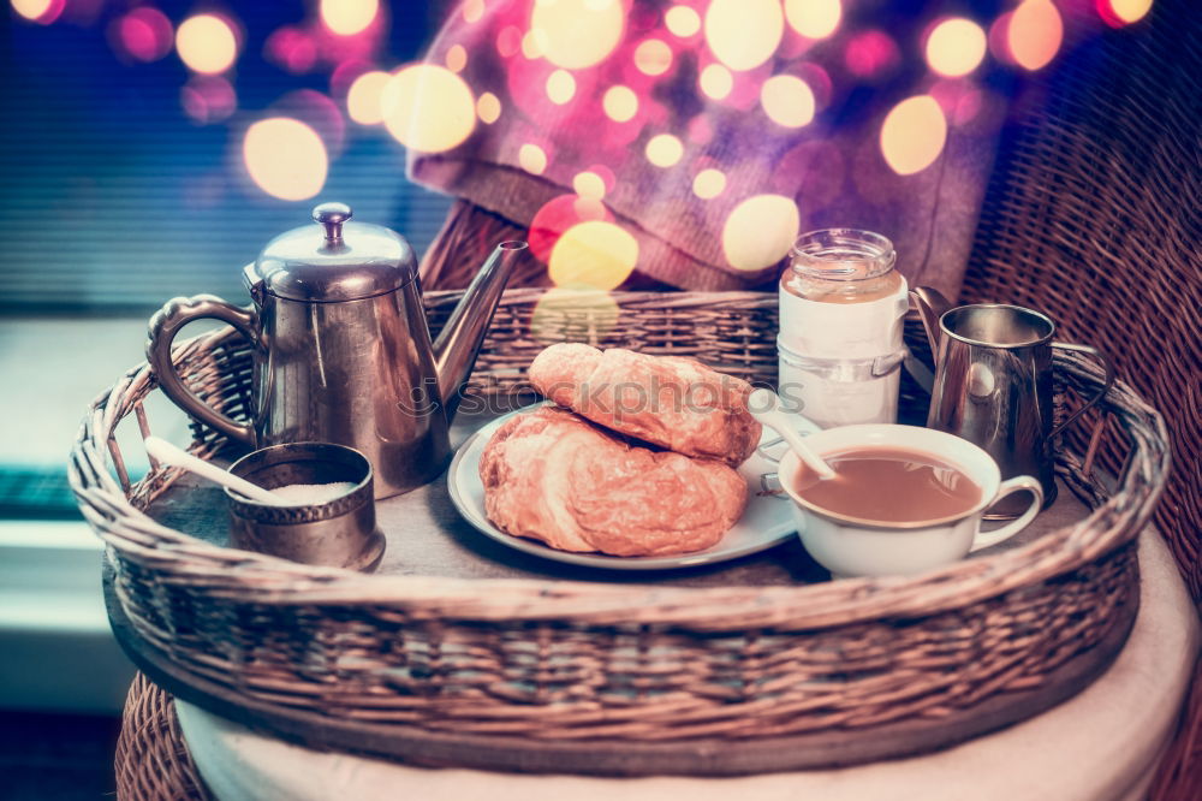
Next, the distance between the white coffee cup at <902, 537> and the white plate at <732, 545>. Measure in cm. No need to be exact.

Approximately 10 cm.

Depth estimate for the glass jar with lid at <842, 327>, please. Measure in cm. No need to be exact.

Roughly 89 cm from the viewpoint.

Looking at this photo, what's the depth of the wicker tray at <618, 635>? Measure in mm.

It's 695 mm away.

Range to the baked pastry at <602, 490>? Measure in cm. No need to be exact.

81 cm from the camera.

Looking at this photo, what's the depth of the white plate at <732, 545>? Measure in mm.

Somewhere near 824 mm.

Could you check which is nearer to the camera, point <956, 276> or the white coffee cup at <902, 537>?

The white coffee cup at <902, 537> is nearer.

